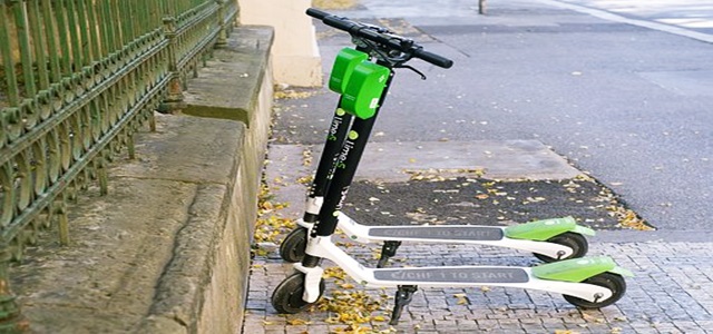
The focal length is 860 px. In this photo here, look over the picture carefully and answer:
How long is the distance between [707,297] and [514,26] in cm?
1547

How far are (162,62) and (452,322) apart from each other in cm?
189

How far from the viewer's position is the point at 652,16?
68.9 feet

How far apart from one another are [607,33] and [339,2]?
34.9 ft

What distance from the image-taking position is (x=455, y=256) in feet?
16.4

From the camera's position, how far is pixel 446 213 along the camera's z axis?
231 inches

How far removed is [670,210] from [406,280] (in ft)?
9.05

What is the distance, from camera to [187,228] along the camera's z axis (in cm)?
284

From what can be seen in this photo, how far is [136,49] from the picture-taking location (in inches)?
142

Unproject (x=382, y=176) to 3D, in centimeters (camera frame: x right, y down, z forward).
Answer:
(21, 8, 682)

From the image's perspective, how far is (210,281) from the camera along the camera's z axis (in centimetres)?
266

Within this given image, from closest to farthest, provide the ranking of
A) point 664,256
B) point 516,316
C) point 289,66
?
point 516,316, point 664,256, point 289,66

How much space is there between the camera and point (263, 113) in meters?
7.61

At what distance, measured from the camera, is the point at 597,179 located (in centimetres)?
672

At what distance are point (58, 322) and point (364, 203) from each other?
13.6 ft

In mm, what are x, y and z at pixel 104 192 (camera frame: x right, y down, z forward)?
(-886, 88, 3025)

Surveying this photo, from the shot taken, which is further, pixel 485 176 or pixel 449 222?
pixel 485 176

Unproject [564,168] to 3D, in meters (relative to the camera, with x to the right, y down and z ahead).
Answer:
(1.69, 0.01, 7.00)

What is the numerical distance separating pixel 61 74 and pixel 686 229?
4.27m

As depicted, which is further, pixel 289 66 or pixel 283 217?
pixel 289 66

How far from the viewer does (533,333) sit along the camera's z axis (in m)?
4.00

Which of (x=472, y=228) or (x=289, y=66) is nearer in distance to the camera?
(x=472, y=228)

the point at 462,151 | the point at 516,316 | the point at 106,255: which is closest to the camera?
the point at 106,255
